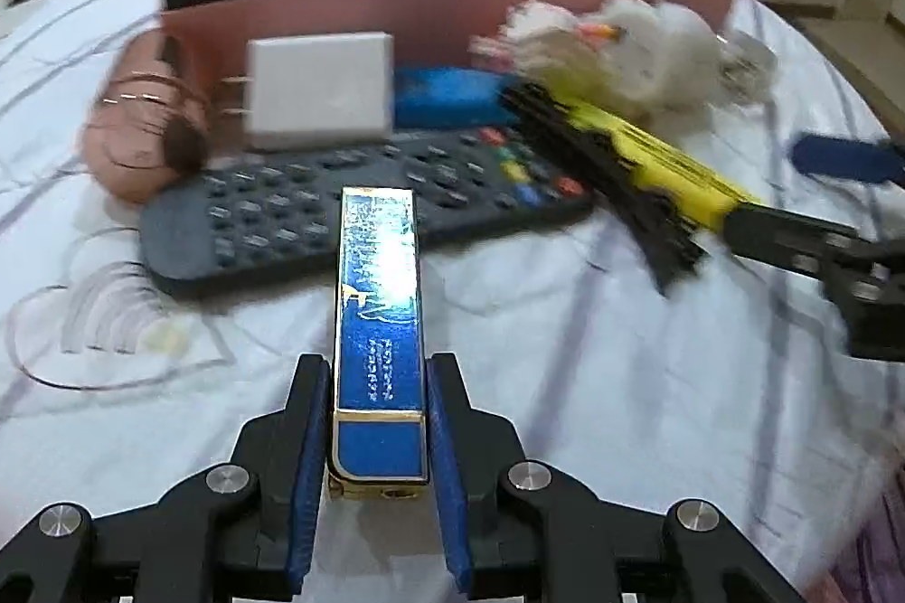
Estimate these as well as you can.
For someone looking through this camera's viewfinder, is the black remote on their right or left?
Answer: left
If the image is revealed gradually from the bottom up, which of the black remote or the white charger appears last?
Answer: the white charger
